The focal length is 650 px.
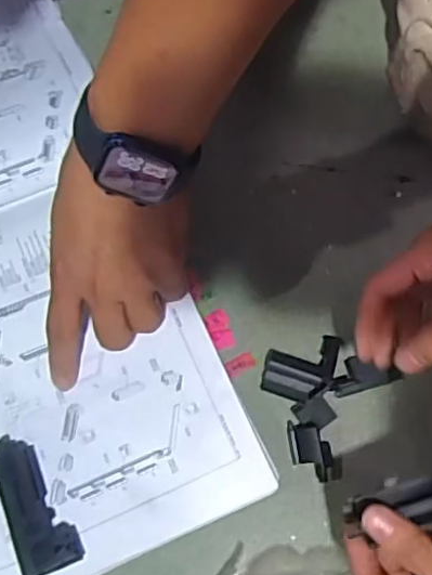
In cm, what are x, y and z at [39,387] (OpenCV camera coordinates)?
(-12.2, 7.0, 44.6)

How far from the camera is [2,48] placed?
531 millimetres

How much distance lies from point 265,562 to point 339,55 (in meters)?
0.41

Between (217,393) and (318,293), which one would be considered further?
(318,293)

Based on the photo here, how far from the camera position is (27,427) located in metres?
0.43

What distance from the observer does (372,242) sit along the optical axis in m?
0.50

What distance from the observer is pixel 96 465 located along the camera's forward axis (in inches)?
16.79

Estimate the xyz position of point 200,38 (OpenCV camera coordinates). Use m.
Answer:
(-0.006, -0.106, 0.292)

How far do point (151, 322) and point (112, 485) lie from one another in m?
0.11

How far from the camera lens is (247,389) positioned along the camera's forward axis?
0.46m

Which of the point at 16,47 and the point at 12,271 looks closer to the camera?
the point at 12,271

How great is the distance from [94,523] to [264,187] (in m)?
0.28

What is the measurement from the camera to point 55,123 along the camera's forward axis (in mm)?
488

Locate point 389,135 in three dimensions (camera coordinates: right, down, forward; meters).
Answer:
(0.141, -0.120, 0.534)

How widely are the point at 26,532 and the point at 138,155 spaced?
9.48 inches

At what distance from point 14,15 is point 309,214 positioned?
28.9cm

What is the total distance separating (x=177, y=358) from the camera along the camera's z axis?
1.481 feet

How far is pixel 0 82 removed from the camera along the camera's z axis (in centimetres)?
50.8

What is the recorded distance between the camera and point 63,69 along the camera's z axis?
51.1cm

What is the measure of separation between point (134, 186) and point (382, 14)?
33.4cm
